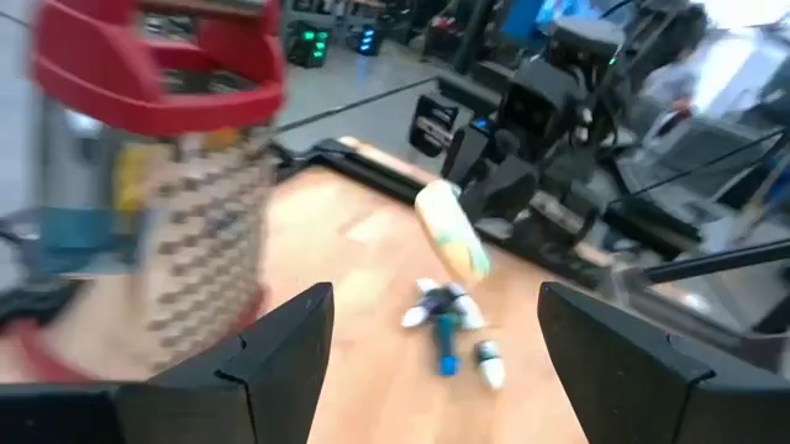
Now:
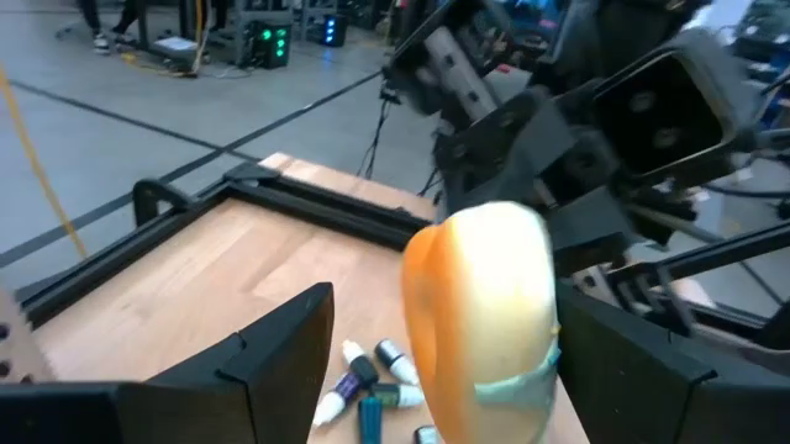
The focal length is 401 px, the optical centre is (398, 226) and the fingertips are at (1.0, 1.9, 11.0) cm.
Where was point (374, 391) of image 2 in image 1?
[447, 312]
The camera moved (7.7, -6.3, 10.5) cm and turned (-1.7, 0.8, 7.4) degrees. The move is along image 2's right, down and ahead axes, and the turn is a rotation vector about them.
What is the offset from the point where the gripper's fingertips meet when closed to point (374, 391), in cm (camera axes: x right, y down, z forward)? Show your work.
Match in image 1: (447, 312)
Lens distortion: small
With the camera's turn undone = (447, 312) rotated by (1.7, -0.8, -7.4) degrees = (451, 293)
Shift in y = 293 − 391 = -98 px
Pixels from centre = 293 − 226 = 67 px
Depth = (focal length × move down − pixels from centre × move ahead) ÷ shift = (401 × (-6.3) − 67 × 10.5) ÷ (-98) = (-2526.3 − 703.5) ÷ (-98) = -3229.8 ÷ (-98) = 33.0 cm
Right of the camera = (x − centre x) × depth ÷ focal length = (374 − 398) × 33.0 ÷ 401 = -2.0 cm
Down from the camera = (y − centre y) × depth ÷ focal length = (391 − 226) × 33.0 ÷ 401 = 13.6 cm
Offset = (right, down, depth) − fingertips = (-2.0, 13.6, 33.0) − (1.0, 1.9, 11.0) = (-3.0, 11.7, 22.0) cm
Between the fingers? no
